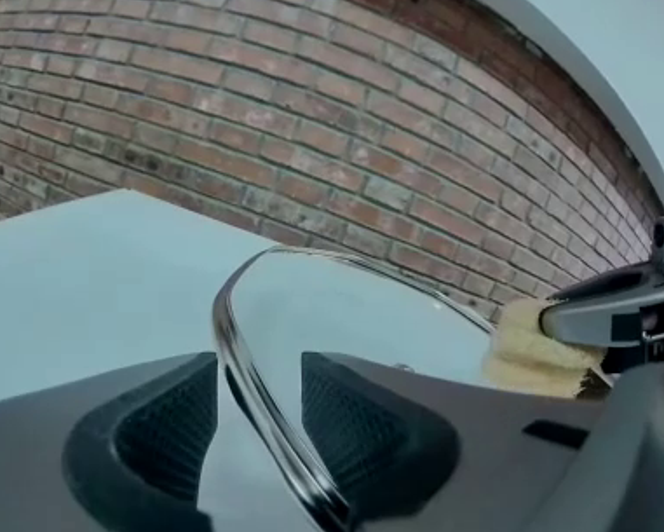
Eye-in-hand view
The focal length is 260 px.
> Tell me how far it is between the point at column 147, row 2 and the point at column 65, row 175. Use inches. Answer in JSON.
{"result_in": 19.2}
> The point at column 93, row 248 closer than 4.4 inches to the lens? Answer in JSON.
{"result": false}
> Report the depth difference of the point at column 65, row 175 with respect to the point at column 147, row 2. Use inches. Answer in JSON.
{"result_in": 4.2}
